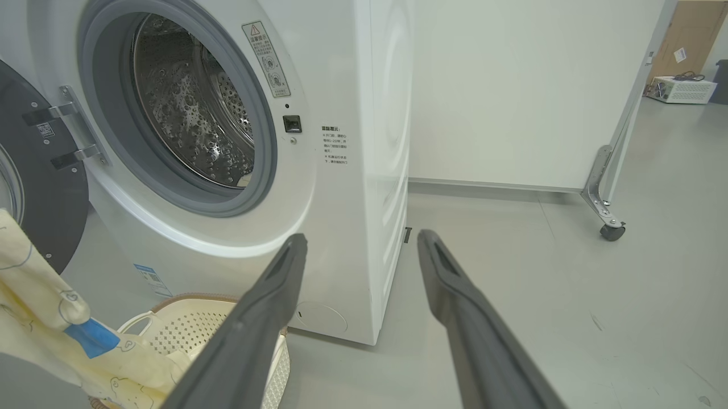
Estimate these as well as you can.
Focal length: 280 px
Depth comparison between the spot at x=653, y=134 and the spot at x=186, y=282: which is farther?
The spot at x=653, y=134
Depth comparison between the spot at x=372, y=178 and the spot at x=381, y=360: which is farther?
The spot at x=381, y=360
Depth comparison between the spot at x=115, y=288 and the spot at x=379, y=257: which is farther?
The spot at x=115, y=288
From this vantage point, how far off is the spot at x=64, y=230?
Roughly 0.445 m
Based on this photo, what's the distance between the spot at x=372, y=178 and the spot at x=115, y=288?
Roughly 0.856 m
